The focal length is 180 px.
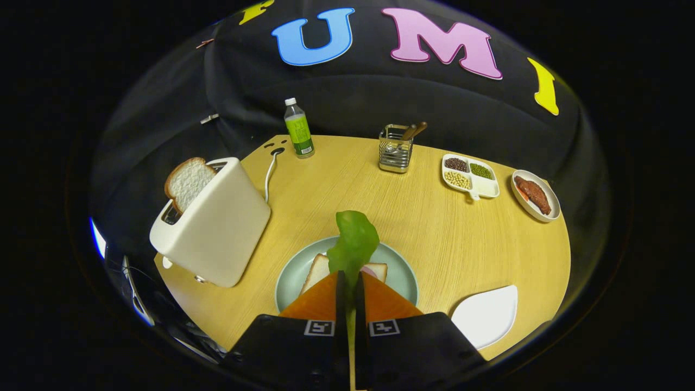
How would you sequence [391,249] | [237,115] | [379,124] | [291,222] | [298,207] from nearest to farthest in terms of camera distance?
1. [391,249]
2. [291,222]
3. [298,207]
4. [379,124]
5. [237,115]

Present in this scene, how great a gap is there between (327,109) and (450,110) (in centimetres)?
43.1

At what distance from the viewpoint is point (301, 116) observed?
1.409 ft

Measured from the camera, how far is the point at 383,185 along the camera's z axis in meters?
0.40

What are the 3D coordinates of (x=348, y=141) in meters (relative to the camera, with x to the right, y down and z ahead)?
(-0.011, -0.248, 0.594)

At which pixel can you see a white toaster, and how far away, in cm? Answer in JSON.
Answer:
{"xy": [214, 225], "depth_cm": 19.9}

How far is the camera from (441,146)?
21.23 inches

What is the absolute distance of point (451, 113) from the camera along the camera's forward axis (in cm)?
43.1

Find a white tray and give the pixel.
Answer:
(486, 315)

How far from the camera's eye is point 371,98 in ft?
1.59

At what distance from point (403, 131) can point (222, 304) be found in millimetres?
620

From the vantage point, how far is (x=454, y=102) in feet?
1.29

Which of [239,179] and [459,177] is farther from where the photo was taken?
[459,177]

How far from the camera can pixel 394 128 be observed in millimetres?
426

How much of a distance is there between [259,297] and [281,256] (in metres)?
0.10

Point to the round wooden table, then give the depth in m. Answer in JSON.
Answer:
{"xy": [434, 239], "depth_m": 0.285}

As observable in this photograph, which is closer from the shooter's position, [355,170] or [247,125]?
[355,170]

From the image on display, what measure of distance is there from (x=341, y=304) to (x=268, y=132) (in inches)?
35.85

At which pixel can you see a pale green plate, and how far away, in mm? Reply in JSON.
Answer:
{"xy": [400, 271], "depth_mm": 237}

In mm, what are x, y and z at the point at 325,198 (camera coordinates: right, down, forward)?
(-58, -11, 389)

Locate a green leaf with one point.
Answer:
[353, 241]

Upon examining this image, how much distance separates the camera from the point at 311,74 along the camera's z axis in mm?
458

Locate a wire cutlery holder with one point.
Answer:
(395,148)
